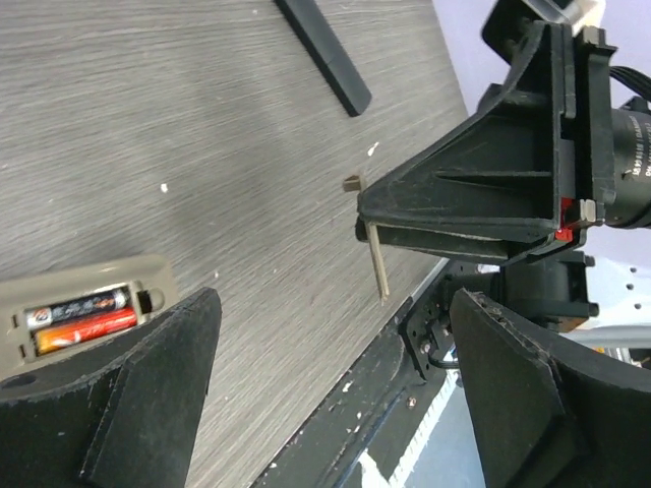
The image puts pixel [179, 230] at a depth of 27.3 centimetres.
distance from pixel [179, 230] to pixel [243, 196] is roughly 5.7 centimetres
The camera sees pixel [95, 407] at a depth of 7.4 centimetres.
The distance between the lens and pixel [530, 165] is 19.0 centimetres.
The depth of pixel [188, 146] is 28.6 centimetres.
